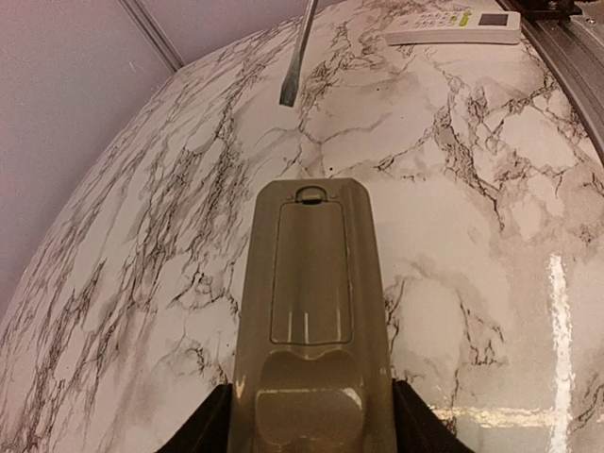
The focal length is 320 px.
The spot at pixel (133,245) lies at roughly 25 cm from the camera.
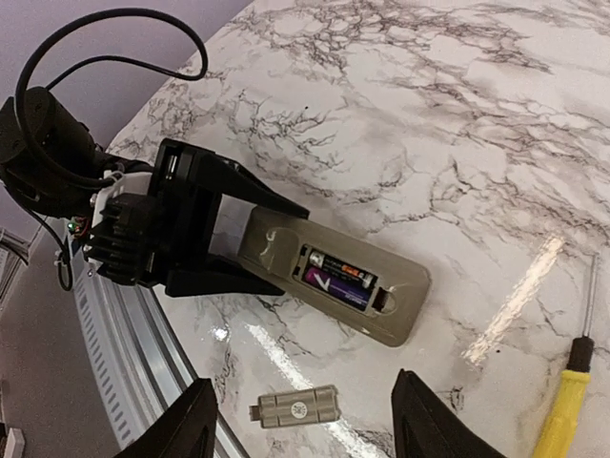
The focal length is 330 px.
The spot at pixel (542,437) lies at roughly 12 cm from the camera.
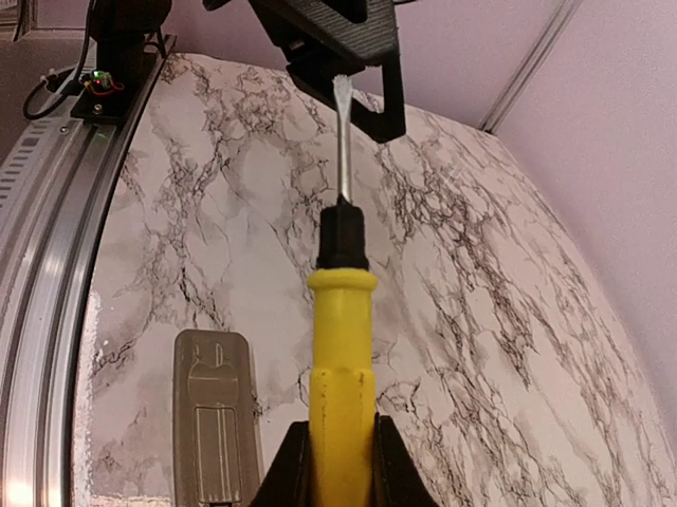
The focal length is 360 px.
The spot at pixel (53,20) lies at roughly 42 cm from the camera.
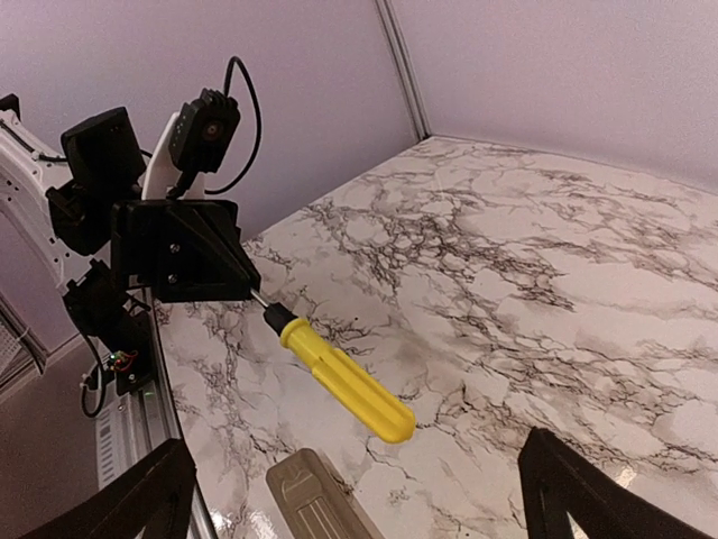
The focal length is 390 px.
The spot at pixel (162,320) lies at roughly 58 cm from the camera.
